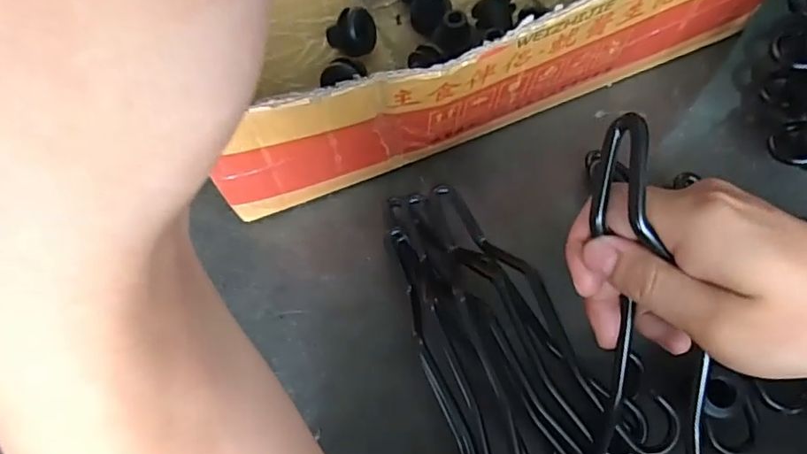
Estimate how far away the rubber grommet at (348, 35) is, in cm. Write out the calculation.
Edges: (325, 33), (377, 33)
True size ≈ 3.8 cm
Size in pixels = 377 − 325 = 52 px
Focal length ≈ 550 px
Distance from the camera = focal length × true size / size in pixels = 550 × 3.8 / 52 = 40.2 cm
